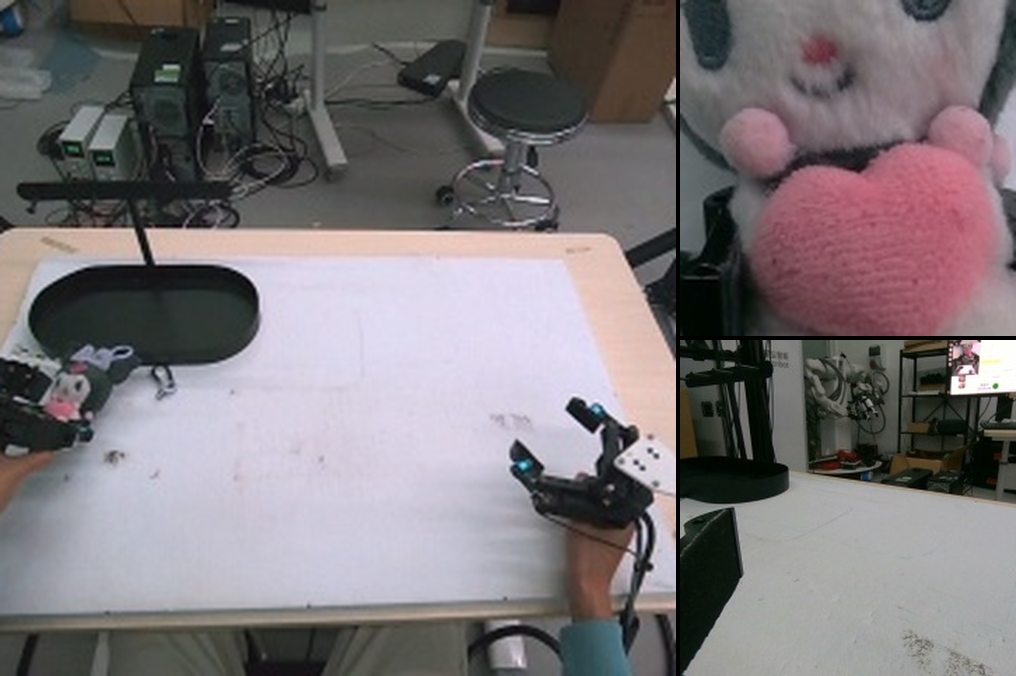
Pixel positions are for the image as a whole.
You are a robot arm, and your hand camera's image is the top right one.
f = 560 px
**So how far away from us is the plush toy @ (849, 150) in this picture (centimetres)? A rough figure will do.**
8 cm

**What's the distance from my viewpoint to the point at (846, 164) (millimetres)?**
83 mm

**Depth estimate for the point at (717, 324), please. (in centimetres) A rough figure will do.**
8 cm

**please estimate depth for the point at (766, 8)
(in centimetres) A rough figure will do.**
8 cm

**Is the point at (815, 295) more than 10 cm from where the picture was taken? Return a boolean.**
false

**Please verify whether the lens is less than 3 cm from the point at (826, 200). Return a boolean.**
false

